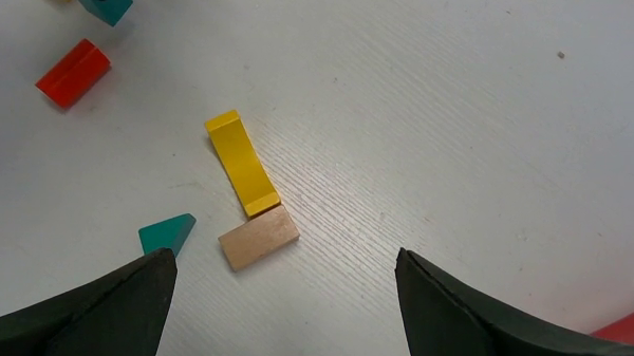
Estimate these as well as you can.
Looking down the gripper's axis, the fingertips are behind the teal block near (108, 11) by 8 in.
Looking down the gripper's axis, the fingertips are behind the yellow block near (254, 188) by 4 in.
Looking down the gripper's axis, the fingertips are behind the red block near (85, 63) by 8 in.
Looking down the gripper's axis, the fingertips are behind the teal triangle near (169, 233) by 3 in.
Lining my fingers up with the yellow block near (254, 188) takes a sideways move of 1 in to the left.
